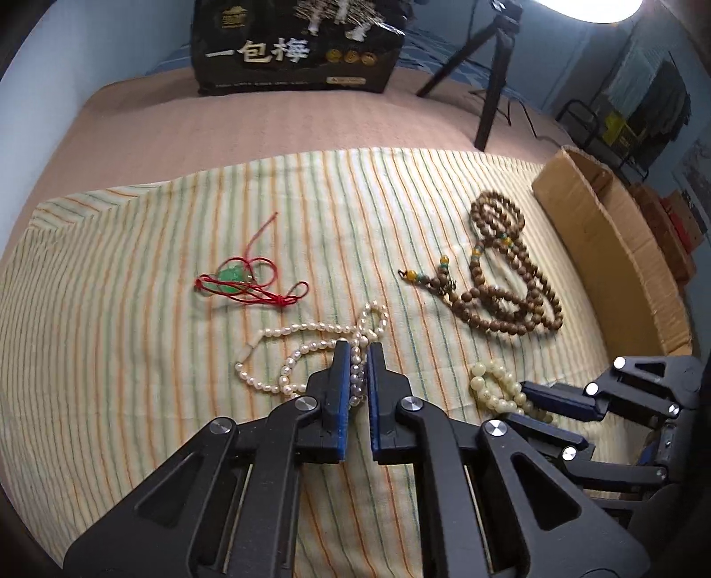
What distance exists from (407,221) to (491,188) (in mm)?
108

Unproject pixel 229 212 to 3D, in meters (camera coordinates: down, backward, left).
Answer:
(-0.041, -0.150, 0.077)

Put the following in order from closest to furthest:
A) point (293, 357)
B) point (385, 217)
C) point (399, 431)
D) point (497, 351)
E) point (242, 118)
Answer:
point (399, 431) < point (293, 357) < point (497, 351) < point (385, 217) < point (242, 118)

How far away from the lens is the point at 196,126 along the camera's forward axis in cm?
19.1

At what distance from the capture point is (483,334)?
0.14 m

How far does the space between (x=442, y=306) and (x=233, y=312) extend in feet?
0.36

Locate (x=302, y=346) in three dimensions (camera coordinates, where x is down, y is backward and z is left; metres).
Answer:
(0.030, -0.124, 0.025)

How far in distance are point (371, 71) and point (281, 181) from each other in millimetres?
205

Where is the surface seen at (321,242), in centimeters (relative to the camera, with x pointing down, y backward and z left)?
(-2.2, -15.3, 1.9)

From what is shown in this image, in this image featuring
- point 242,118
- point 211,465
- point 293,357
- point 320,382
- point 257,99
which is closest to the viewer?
point 211,465

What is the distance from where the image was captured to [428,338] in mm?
138

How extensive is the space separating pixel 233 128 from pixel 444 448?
0.854 ft

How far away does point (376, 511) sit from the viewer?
0.301 feet

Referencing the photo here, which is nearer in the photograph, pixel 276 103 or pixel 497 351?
pixel 497 351

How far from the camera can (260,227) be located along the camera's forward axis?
14.9 cm

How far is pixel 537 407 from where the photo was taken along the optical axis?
4.71 inches

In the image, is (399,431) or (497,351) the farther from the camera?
(497,351)

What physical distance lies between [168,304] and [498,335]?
18.4 centimetres

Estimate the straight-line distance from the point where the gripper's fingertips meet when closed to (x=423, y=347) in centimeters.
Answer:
3.5

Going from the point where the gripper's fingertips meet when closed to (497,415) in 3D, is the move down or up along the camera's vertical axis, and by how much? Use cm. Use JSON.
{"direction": "down", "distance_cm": 3.9}

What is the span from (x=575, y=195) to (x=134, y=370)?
0.33 metres

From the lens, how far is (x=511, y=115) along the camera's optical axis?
14.32 inches

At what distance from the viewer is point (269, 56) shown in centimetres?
20.7

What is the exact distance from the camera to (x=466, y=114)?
0.31m

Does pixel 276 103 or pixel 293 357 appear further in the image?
pixel 276 103

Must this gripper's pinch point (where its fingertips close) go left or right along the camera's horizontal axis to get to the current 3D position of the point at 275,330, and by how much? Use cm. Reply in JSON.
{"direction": "left", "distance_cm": 3.8}

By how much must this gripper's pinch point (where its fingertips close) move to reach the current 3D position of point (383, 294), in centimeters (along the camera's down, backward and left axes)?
(-2.8, -1.4, -1.5)
